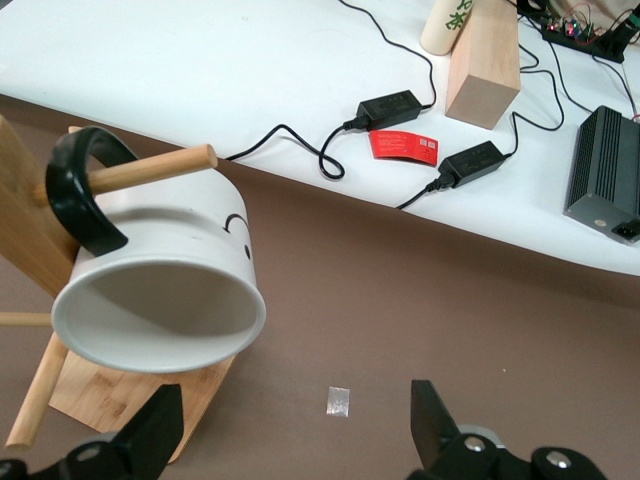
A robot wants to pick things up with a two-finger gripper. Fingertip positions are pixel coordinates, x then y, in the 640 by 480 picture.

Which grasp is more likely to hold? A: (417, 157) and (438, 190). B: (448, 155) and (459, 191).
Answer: B

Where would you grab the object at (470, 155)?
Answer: [[437, 160], [485, 180]]

